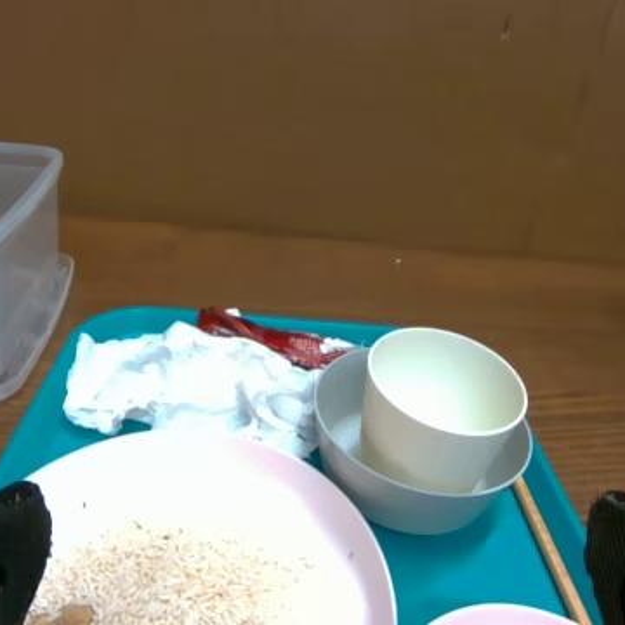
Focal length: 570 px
my fingertips and the cream cup-like cylinder, less than 30 centimeters apart? Answer yes or no. yes
Along the gripper's pointing direction, how far is the fingertip plane from the pale pink plate near 183,478? Around 15.4 centimeters forward.
Quick one: lateral offset from the jaws to the pale pink plate near 183,478? Approximately 7.1 centimeters to the left.
